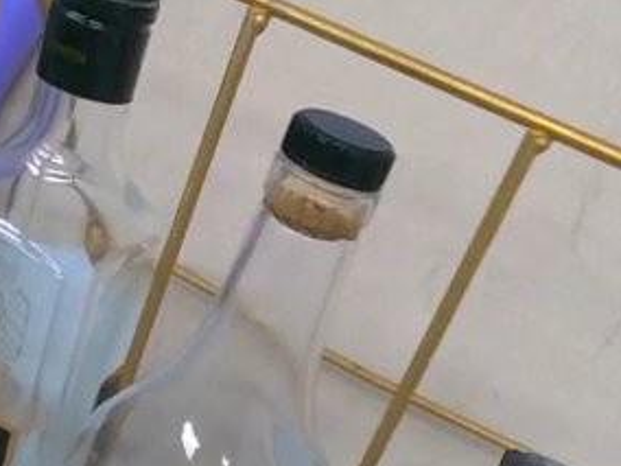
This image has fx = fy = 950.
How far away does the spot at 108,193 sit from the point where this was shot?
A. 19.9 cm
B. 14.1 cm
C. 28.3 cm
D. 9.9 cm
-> C
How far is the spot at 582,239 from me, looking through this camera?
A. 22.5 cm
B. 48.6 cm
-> B
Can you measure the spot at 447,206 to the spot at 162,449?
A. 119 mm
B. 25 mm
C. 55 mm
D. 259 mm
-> D
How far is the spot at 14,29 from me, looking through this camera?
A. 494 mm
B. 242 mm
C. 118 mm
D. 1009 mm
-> A
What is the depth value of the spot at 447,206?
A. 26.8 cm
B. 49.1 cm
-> B
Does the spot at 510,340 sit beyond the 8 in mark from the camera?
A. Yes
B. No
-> A
